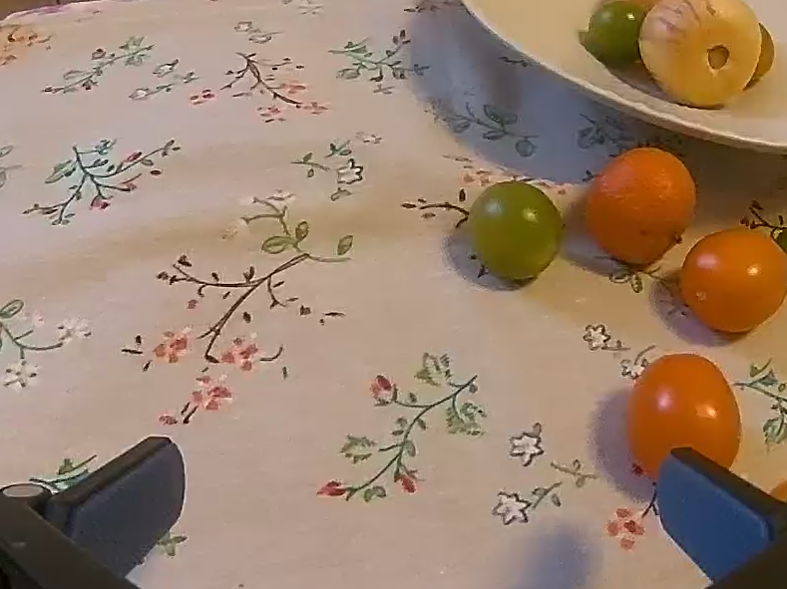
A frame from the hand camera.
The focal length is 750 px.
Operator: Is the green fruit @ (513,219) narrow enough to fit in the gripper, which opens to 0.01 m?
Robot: no
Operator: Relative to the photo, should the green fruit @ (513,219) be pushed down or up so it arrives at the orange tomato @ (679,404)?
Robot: down
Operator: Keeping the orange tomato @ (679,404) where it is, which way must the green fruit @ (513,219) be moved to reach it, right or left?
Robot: right
